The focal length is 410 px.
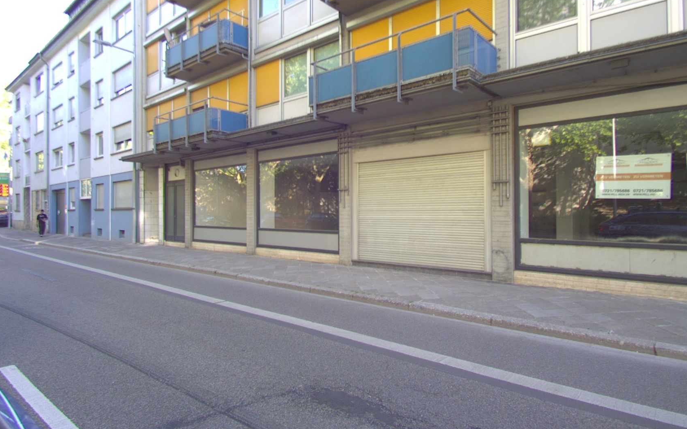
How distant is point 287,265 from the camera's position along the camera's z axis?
430 inches

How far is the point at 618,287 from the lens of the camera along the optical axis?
22.7 feet

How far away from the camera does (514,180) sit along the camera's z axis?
25.7ft

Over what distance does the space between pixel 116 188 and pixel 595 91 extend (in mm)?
20821

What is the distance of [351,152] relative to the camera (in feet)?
34.2

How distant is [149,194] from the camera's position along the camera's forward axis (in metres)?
18.3

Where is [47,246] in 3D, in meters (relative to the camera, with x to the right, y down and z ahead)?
(-15.00, 1.55, 20.24)

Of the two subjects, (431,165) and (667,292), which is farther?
(431,165)

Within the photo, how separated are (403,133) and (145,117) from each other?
45.5 feet

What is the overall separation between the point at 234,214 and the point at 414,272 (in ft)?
32.9

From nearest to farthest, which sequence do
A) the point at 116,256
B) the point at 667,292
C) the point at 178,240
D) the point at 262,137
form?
the point at 667,292 → the point at 262,137 → the point at 116,256 → the point at 178,240

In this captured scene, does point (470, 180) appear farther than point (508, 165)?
Yes

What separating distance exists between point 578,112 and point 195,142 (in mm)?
10467

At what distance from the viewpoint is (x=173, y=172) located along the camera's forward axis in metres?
16.7

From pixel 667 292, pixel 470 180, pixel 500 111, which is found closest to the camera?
pixel 667 292

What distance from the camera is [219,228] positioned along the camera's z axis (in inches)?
568

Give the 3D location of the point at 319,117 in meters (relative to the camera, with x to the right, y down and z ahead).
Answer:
(-0.56, -2.21, 9.39)

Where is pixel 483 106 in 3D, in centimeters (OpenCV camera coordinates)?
(282, -214, 826)

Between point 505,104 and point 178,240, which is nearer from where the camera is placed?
point 505,104

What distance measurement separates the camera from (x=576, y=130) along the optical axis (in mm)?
8067

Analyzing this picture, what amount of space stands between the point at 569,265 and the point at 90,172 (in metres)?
24.4

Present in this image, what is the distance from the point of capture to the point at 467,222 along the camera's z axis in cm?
854

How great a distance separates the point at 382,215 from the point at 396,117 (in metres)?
2.30
